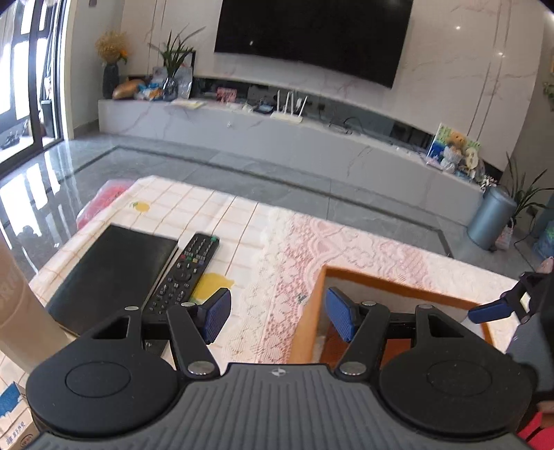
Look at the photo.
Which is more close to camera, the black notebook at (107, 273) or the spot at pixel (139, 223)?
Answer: The black notebook at (107, 273)
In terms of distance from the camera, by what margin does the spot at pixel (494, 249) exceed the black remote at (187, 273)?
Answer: About 1.05 m
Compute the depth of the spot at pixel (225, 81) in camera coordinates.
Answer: About 1.60 m
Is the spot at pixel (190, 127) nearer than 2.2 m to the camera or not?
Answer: Yep
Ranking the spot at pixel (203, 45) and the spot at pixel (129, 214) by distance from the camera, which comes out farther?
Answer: The spot at pixel (203, 45)
